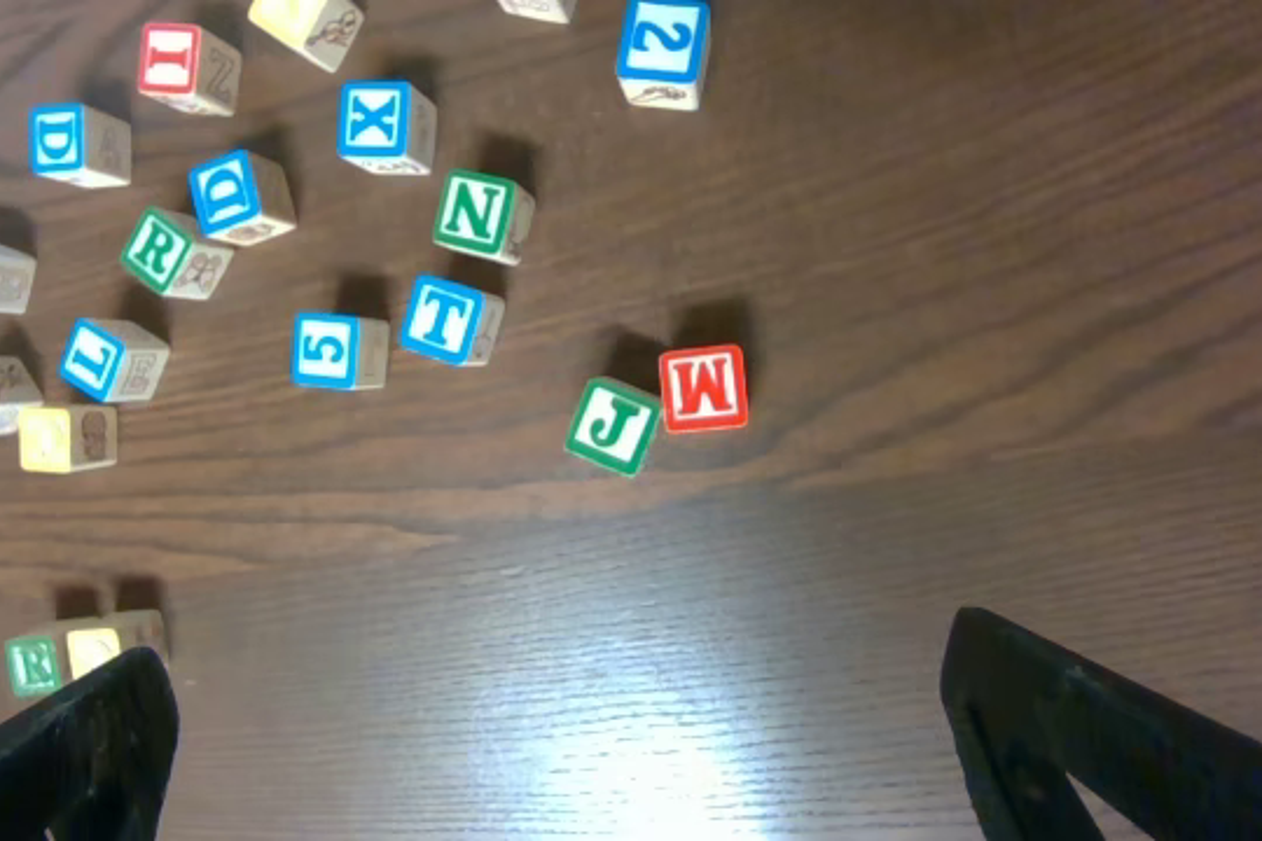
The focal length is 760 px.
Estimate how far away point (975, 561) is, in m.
0.29
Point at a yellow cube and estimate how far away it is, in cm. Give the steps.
Pixel: (66, 435)
Opposite edges: (67, 407), (67, 473)
Apparent size = 473 − 407 = 66 px
Actual size ≈ 3.1 cm
Depth = focal length × actual size / apparent size = 760 × 3.1 / 66 = 35.7 cm
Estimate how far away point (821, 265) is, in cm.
29.5
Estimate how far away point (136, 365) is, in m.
0.36
